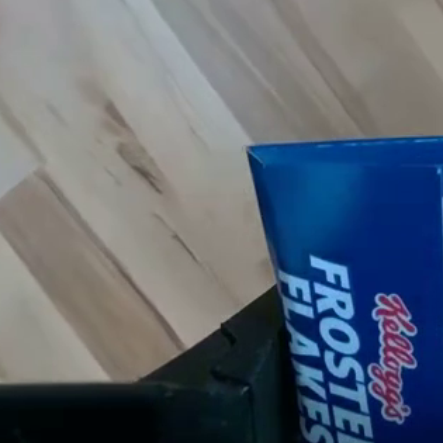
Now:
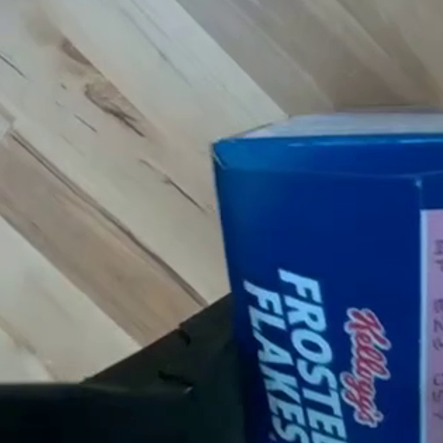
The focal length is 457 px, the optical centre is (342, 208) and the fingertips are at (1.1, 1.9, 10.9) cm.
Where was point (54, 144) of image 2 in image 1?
[77, 188]
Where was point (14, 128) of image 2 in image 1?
[43, 168]
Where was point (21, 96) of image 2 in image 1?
[58, 142]
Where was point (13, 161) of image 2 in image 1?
[35, 196]
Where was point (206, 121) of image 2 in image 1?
[218, 189]
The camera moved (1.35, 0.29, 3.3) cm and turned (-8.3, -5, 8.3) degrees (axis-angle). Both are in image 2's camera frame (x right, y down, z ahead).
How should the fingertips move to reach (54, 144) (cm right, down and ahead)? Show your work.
Same point in image 1: (77, 188)
Lens distortion: small
Corrected for the turn = (77, 188) rotated by (8.3, 5, -8.3) degrees = (121, 158)
Parallax in x = 121 − 54 = 67 px
Pixels from centre = 121 − 342 = -221 px
Depth = (focal length × move right − pixels from centre × move ahead) ÷ parallax = (457 × 1.35 − (-221) × 3.3) ÷ 67 = (616.95 − (-729.3)) ÷ 67 = 1346.25 ÷ 67 = 20.1 cm
Right of the camera ≈ -12.8 cm
Down from the camera ≈ -2.9 cm
From the fingertips = (right, down, depth) − fingertips = (-12.8, -2.9, 20.1) − (1.1, 1.9, 10.9) = (-13.9, -4.8, 9.2) cm
If I closed now, would that point be between the fingertips? no
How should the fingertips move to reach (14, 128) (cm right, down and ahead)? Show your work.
Same point in image 1: (43, 168)
Lens distortion: small
Corrected for the turn = (43, 168) rotated by (8.3, 5, -8.3) degrees = (86, 144)
Parallax in x = 86 − 14 = 72 px
Pixels from centre = 86 − 342 = -256 px
Depth = (focal length × move right − pixels from centre × move ahead) ÷ parallax = (457 × 1.35 − (-256) × 3.3) ÷ 72 = (616.95 − (-844.8)) ÷ 72 = 1461.75 ÷ 72 = 20.3 cm
Right of the camera = (x − centre x) × depth ÷ focal length = (14 − 342) × 20.3 ÷ 457 = -14.6 cm
Down from the camera = (y − centre y) × depth ÷ focal length = (128 − 208) × 20.3 ÷ 457 = -3.6 cm
From the fingertips = (right, down, depth) − fingertips = (-14.6, -3.6, 20.3) − (1.1, 1.9, 10.9) = (-15.7, -5.5, 9.4) cm
If I closed now, would that point be between the fingertips? no
